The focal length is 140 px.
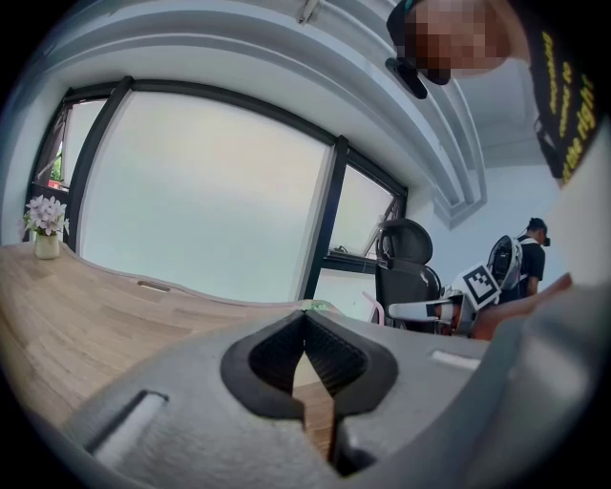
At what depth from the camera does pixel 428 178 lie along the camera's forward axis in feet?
3.308

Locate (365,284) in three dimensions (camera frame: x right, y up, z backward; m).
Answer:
(0.522, -0.356, -1.199)

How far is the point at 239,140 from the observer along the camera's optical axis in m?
0.714

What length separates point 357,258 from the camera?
43.89 inches

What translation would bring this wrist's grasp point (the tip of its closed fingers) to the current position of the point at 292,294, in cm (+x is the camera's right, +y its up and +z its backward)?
(-10.2, -30.3, -87.0)

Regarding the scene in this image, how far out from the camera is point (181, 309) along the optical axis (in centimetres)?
29.8

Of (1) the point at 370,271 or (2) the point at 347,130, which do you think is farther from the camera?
(1) the point at 370,271

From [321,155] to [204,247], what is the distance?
986 millimetres

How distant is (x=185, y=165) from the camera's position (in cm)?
60.8

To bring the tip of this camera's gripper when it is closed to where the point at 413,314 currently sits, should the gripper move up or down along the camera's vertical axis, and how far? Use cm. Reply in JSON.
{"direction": "down", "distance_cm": 6.4}

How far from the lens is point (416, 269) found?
1.200 ft

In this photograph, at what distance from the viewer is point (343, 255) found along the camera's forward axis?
1043 millimetres

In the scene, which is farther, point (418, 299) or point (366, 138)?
point (366, 138)

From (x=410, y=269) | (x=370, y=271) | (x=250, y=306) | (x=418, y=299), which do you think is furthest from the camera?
(x=370, y=271)

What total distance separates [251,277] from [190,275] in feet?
1.194

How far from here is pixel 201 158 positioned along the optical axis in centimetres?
64.2

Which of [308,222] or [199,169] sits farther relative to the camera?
[308,222]

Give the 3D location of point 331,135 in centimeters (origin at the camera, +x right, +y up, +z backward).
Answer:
(18.6, 78.7, -89.0)

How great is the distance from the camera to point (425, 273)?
1.088 ft

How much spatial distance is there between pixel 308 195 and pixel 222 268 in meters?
0.719

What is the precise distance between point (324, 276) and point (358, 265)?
315 millimetres

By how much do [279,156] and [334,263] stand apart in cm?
81.1

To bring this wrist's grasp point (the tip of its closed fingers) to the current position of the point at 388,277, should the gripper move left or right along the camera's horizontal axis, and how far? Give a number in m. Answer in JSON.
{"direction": "right", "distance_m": 0.354}

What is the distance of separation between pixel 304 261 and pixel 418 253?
676mm

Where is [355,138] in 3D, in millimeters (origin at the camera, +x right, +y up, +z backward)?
(356, 756, -874)

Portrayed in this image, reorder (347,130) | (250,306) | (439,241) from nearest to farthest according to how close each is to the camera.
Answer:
(250,306) → (347,130) → (439,241)

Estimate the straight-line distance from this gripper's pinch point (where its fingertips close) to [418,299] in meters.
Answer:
0.423
